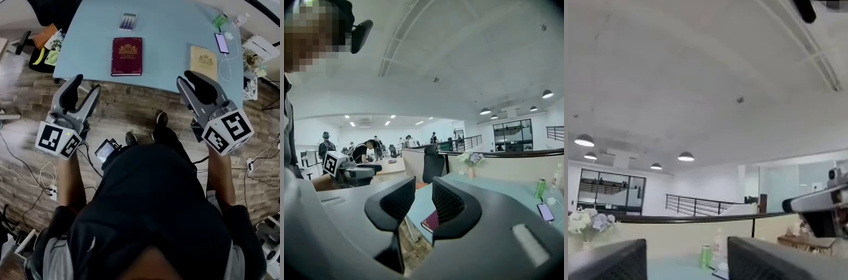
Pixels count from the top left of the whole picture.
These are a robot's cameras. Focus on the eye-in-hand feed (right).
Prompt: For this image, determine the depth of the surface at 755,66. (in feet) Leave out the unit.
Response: 10.1

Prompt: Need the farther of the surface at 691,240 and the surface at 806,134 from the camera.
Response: surface at 806,134

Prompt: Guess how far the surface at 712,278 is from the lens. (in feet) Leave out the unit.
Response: 2.3

